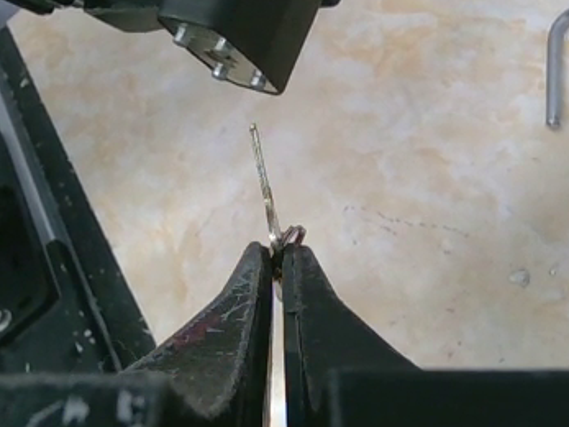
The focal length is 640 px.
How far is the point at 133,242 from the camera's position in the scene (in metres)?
0.399

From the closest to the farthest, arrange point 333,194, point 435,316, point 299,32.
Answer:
point 299,32, point 435,316, point 333,194

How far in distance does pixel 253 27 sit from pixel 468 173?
0.724 feet

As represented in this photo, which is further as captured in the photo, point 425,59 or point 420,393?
point 425,59

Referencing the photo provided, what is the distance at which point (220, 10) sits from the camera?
0.389ft

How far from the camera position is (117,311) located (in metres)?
0.384

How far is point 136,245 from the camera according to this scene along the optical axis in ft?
1.299

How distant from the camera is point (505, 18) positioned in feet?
1.161

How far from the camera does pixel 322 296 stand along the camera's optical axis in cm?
10.8

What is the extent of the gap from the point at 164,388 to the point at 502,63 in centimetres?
34.3

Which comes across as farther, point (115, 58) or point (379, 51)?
point (115, 58)

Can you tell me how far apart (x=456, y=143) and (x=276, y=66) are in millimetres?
218

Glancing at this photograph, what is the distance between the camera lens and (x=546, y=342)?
26.9 centimetres

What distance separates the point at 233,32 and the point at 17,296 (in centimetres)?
33.6

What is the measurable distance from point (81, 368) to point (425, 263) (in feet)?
0.660

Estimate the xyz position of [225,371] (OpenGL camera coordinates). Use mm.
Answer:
(-7, -19, -79)

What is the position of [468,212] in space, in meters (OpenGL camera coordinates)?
(0.089, 0.001, -0.311)

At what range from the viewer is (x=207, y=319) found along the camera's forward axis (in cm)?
9.9

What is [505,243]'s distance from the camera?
296 millimetres

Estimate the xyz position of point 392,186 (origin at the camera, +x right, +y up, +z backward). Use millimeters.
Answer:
(57, 14, -336)

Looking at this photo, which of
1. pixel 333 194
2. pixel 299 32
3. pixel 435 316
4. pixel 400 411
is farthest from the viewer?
pixel 333 194

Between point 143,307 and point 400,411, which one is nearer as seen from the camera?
point 400,411

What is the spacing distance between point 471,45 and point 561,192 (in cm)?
10.8
